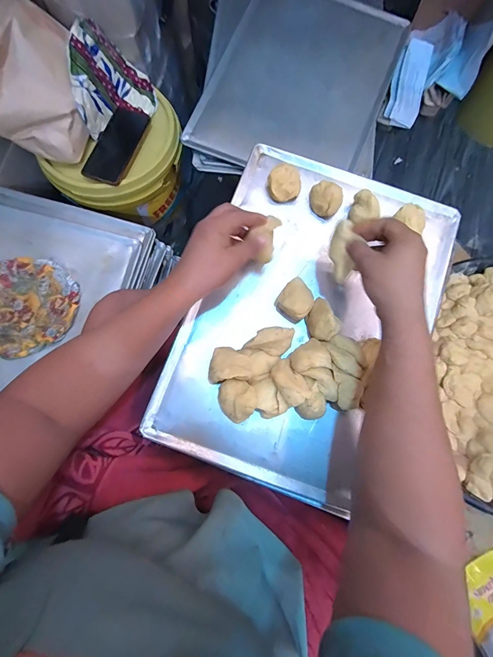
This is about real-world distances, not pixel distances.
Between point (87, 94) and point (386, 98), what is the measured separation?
0.824 m

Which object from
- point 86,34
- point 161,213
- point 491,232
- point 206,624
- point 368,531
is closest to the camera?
point 206,624

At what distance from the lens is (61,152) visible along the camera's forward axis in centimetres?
55.4

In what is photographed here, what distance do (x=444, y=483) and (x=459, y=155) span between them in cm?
108.1

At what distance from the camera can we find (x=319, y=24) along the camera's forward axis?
0.622 m

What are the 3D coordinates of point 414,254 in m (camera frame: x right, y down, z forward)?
(0.171, -0.076, 0.312)

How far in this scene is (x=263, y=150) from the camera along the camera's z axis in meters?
0.466

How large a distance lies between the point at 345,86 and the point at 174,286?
0.577m

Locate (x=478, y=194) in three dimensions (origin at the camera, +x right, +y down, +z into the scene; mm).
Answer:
(710, -410, 942)

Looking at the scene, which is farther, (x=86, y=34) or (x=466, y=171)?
(x=466, y=171)

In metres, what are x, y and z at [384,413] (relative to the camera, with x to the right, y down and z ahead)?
(0.137, 0.084, 0.304)

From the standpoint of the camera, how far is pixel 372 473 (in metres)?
0.301

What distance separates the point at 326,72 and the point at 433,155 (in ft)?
1.785

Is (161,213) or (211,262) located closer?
(211,262)

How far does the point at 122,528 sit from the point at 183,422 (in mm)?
126

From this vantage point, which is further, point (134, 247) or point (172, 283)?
point (134, 247)

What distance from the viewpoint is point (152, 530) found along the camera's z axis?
0.335m

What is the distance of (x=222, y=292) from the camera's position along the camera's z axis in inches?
16.90

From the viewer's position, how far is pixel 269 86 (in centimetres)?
59.9

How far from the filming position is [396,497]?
0.920 ft

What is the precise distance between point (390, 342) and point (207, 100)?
58.2 centimetres

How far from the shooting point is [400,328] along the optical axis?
30.5cm

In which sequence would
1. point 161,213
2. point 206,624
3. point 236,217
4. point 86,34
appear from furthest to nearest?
point 161,213 → point 86,34 → point 236,217 → point 206,624
